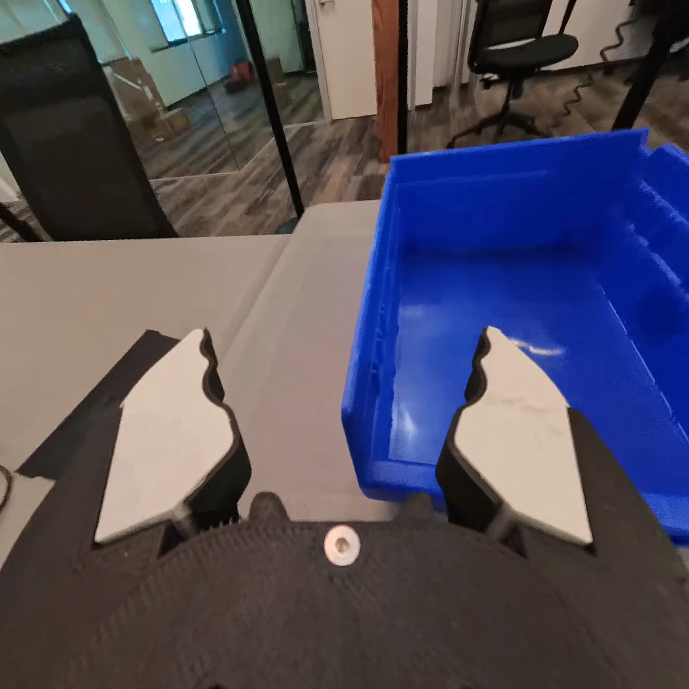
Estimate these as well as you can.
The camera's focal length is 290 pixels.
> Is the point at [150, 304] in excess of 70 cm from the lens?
no
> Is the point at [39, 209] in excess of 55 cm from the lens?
yes
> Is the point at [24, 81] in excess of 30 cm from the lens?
yes
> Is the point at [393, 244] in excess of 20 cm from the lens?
yes
